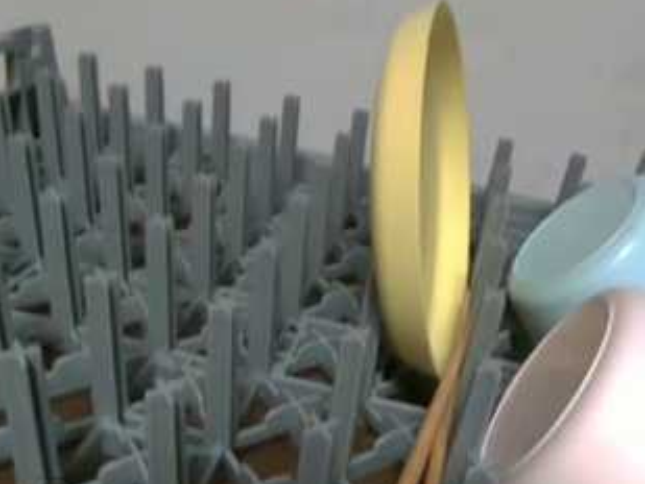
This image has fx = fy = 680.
- Find the depth of the surface at column 414, row 205. Answer in millimetres.
- 255 mm
- How far from the camera would you say the surface at column 374, row 42 is? Answer in millimetres.
- 584 mm
- Please report the distance between the lens and the surface at column 598, row 119. Answer in millimetres.
- 557 mm
- Need the closer of the surface at column 389, row 434 and the surface at column 46, row 111 to the camera.
- the surface at column 389, row 434
- Between the surface at column 441, row 428 and the surface at column 276, row 345, which is at greater depth?
- the surface at column 276, row 345
- What's the as-the-crow-flies distance from the surface at column 374, row 42 to the surface at column 598, row 119? Answer in millimetres.
- 199 mm
- Estimate, in the real 3D scene, the distance from the surface at column 414, row 205 to the surface at column 441, row 428. Answer in millimetres.
- 102 mm
